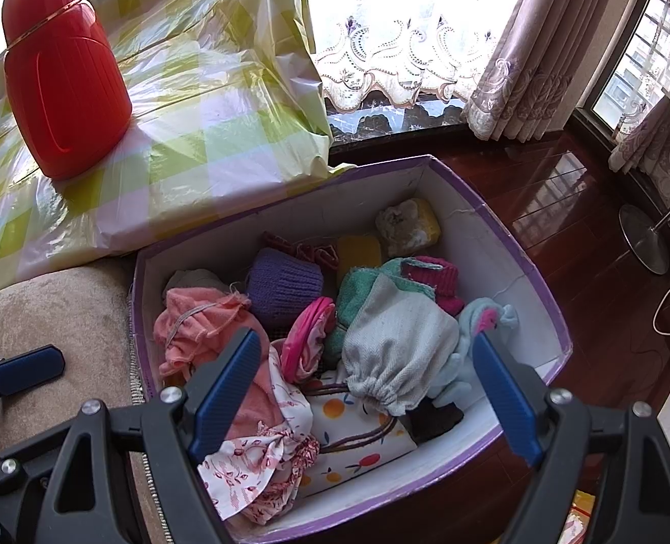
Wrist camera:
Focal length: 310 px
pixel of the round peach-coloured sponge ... Round peach-coloured sponge not visible.
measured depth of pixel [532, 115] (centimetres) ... 96.3
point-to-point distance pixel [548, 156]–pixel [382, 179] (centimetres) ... 143.3
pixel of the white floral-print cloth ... [256, 466]
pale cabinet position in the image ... Not in the image.
